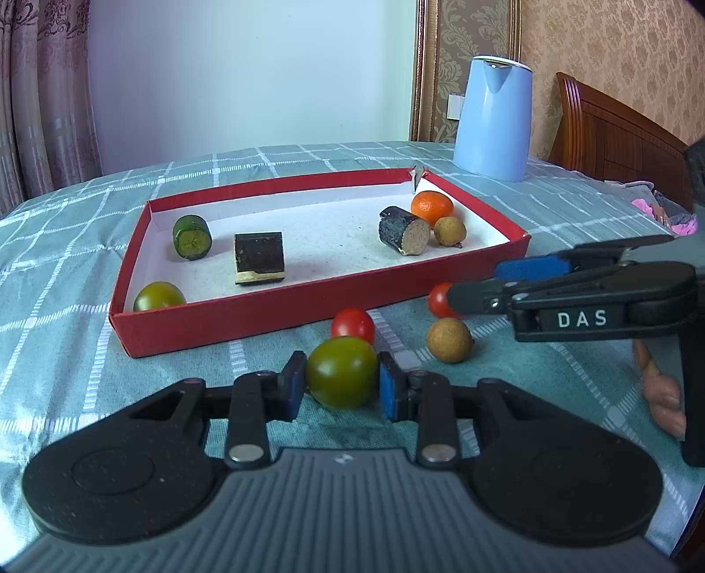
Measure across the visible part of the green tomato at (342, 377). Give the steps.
Physical span: about 3.1 cm
Edges: (342, 336), (342, 409)
Span in pixels = 409 - 336 = 73 px
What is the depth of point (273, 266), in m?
0.216
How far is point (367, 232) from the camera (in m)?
0.305
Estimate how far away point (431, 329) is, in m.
0.180
